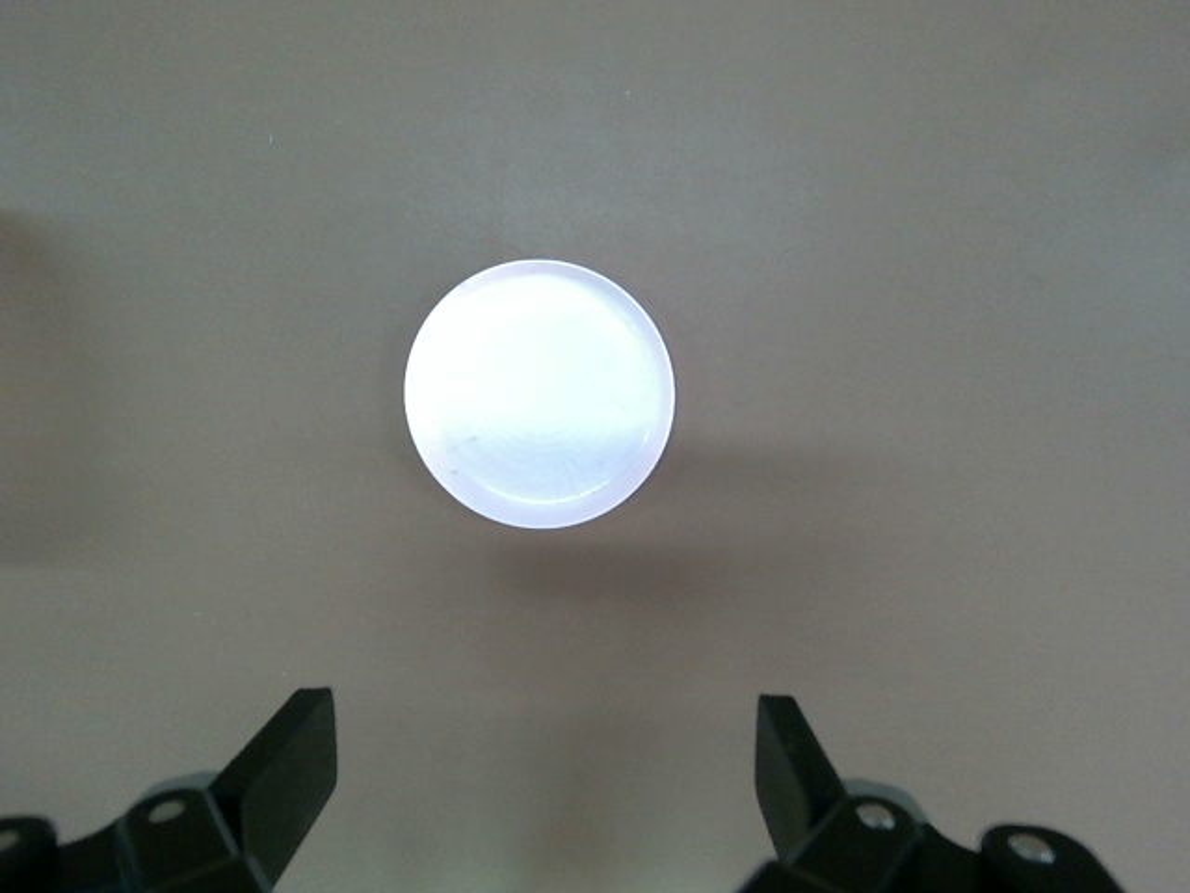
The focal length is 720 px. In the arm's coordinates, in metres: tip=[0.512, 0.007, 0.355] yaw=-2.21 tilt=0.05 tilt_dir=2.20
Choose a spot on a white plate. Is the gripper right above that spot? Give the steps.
White plate: at (540, 373)
Spot straight below the gripper: (586, 452)
Gap right in the image: about -0.031 m
Gap up in the image: about 0.057 m
Image right, in the arm's axes = (cos(yaw), sin(yaw)) = (cos(-2.21), sin(-2.21)) = (-0.597, -0.803)
Image up, in the arm's axes = (-sin(yaw), cos(yaw)) = (0.803, -0.597)
Move = gap right * image right + gap up * image up = -0.031 * (-0.597, -0.803) + 0.057 * (0.803, -0.597) = (0.064, -0.009) m
Goal = tip + move = (0.512, 0.007) + (0.064, -0.009) = (0.576, -0.002) m
Length of the move = sqrt(0.064^2 + (-0.009)^2) = 0.065 m
Lined up (within 0.02 m)? 0.065 >= 0.02, so no
